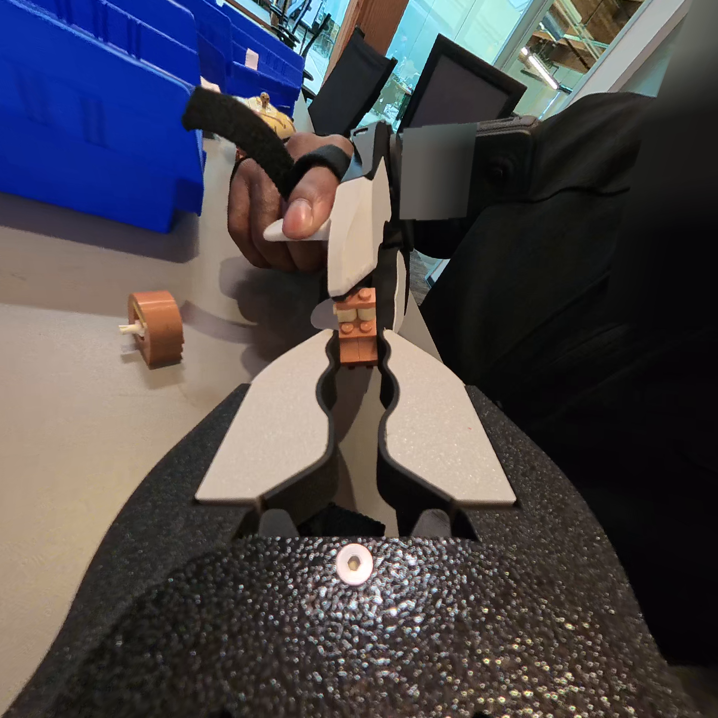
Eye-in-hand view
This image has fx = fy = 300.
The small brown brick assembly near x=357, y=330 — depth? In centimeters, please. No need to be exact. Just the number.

13

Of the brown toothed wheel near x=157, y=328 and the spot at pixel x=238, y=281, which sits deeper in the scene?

spot at pixel x=238, y=281

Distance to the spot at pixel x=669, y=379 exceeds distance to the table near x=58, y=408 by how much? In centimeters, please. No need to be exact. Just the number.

5

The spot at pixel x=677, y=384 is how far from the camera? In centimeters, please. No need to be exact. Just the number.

18

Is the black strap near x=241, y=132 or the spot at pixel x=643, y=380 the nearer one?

black strap near x=241, y=132

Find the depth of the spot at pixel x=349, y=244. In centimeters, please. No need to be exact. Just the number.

12

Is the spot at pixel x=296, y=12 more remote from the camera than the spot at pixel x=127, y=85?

yes

